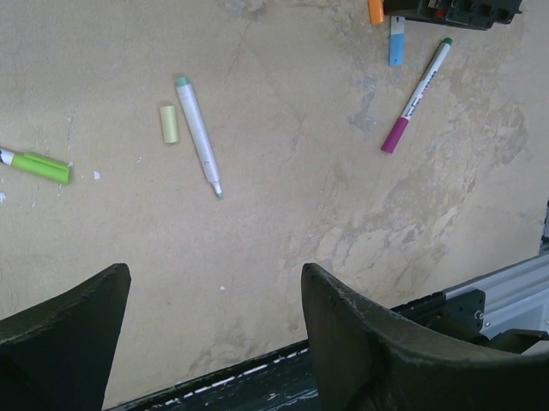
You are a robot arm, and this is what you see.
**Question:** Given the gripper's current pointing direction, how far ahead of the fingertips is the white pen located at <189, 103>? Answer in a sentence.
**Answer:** Depth-wise, along the approach, the white pen located at <189, 103> lies in front of the fingers by 19.0 cm.

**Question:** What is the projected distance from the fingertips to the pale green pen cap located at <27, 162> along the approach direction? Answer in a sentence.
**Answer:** The along-axis distance from the fingertips to the pale green pen cap located at <27, 162> works out to 12.8 cm.

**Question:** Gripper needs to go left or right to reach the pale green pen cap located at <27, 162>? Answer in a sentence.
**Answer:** To line up with the pale green pen cap located at <27, 162>, the gripper must shift left.

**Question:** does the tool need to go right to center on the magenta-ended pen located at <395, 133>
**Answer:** yes

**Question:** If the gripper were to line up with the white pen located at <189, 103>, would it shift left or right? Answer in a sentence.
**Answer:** To center on the white pen located at <189, 103>, the arm must translate left.

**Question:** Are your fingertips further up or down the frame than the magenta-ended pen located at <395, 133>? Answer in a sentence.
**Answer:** In the frame, the fingertips appear further down.

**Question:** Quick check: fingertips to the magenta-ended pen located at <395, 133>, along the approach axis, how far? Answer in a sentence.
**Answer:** Along where the gripper points, the separation between its tips and the magenta-ended pen located at <395, 133> is 24.9 cm.

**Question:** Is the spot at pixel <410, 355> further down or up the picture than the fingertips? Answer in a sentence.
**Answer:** The spot at pixel <410, 355> is further down in the picture.

